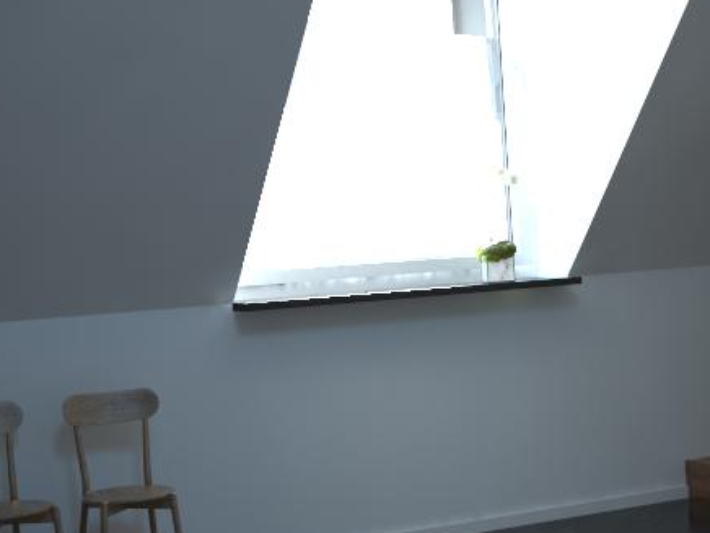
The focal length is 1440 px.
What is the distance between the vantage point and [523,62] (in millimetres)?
5864

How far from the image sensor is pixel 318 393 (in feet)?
17.3

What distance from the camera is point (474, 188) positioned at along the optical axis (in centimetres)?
2227

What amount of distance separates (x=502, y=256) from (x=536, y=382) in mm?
526

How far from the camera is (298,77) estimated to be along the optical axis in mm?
21750

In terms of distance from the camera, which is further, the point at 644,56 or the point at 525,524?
the point at 525,524

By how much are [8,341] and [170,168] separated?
0.81 meters

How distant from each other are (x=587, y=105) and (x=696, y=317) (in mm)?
1099

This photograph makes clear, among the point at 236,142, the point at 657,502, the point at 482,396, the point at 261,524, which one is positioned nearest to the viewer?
the point at 236,142

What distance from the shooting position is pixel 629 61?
5345 mm

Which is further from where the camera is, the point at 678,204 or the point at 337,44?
the point at 337,44

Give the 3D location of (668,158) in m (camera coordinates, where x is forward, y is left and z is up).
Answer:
(5.55, -1.20, 0.41)

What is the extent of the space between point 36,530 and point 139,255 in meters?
0.98

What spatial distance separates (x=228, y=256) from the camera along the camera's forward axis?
497 cm

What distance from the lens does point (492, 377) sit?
18.4ft

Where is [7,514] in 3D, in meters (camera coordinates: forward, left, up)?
(4.39, 1.06, -0.75)

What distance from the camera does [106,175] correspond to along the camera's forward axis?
178 inches

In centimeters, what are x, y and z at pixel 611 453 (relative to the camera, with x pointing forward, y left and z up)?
(587, -103, -76)

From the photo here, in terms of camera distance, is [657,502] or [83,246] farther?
[657,502]

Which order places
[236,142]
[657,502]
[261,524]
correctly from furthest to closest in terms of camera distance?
[657,502] > [261,524] > [236,142]

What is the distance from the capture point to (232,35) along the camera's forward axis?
436cm

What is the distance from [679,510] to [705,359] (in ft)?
2.27

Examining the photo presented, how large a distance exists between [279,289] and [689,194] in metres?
1.68
